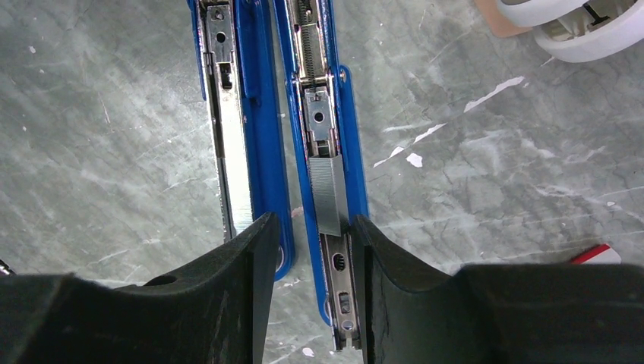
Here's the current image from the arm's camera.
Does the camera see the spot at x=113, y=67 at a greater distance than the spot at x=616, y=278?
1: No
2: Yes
2

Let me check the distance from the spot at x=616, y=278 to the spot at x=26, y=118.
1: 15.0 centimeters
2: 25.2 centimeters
2

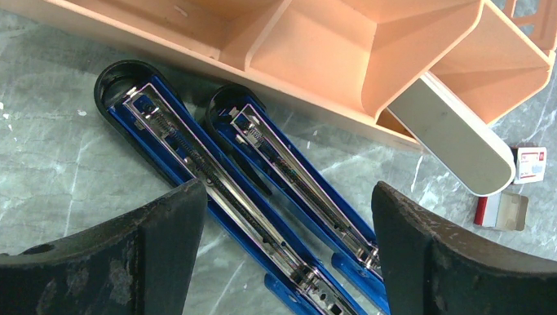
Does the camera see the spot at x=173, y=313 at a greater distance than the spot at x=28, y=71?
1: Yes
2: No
2

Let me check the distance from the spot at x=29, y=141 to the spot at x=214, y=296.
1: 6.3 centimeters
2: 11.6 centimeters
2

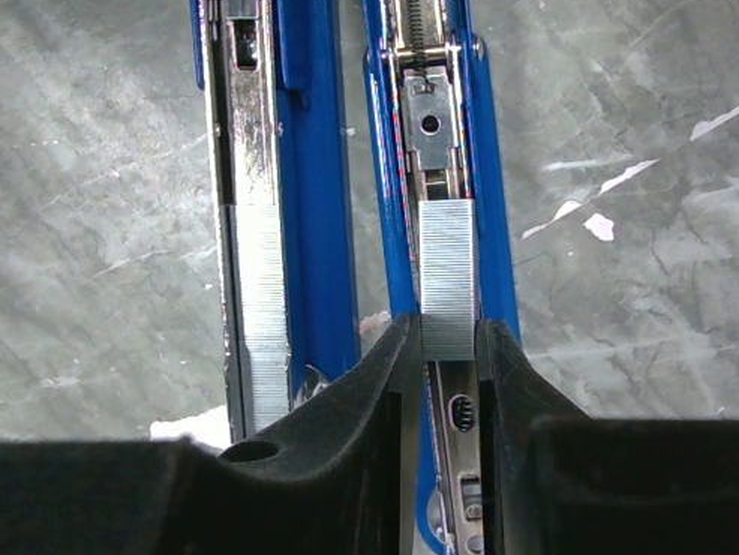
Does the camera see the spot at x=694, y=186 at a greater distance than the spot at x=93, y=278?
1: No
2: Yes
1

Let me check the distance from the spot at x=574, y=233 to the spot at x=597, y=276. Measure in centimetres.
1.4 centimeters

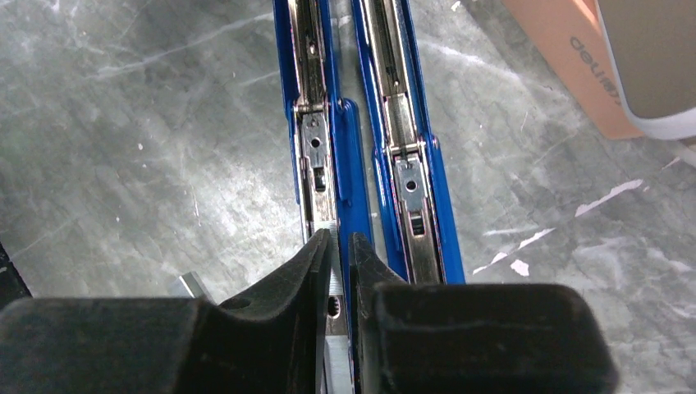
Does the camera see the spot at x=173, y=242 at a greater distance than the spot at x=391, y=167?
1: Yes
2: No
1

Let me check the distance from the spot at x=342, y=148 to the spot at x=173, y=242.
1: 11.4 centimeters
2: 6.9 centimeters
1

